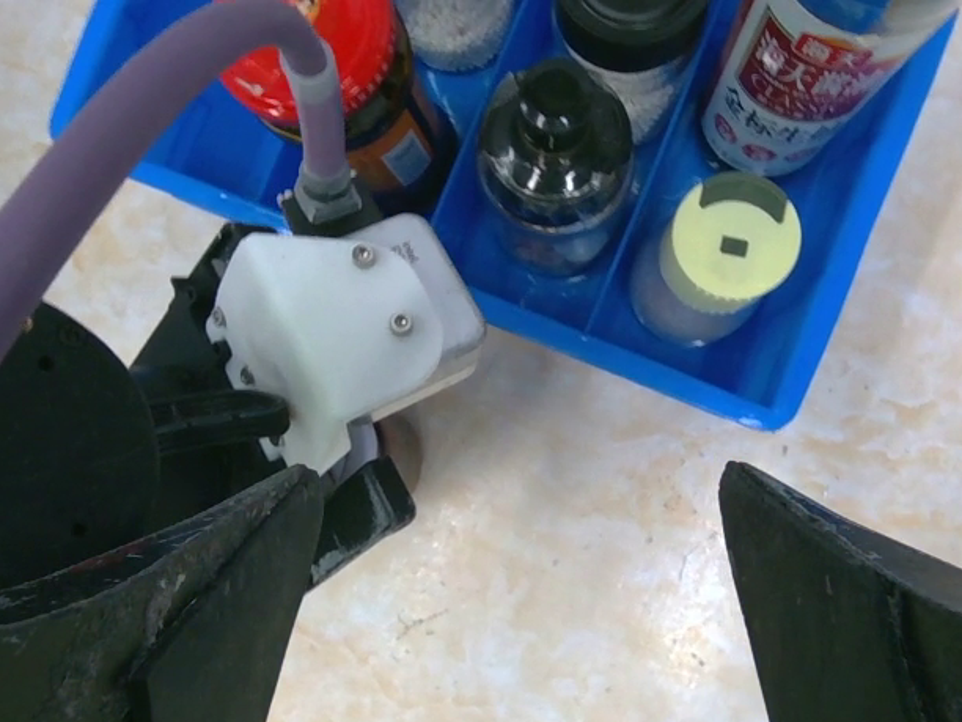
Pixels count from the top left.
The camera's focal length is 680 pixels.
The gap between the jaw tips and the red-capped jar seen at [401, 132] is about 7.3 inches.
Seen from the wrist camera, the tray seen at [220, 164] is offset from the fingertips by 6.8 inches to the left.
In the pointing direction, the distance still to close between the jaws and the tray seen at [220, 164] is 10.1 inches.
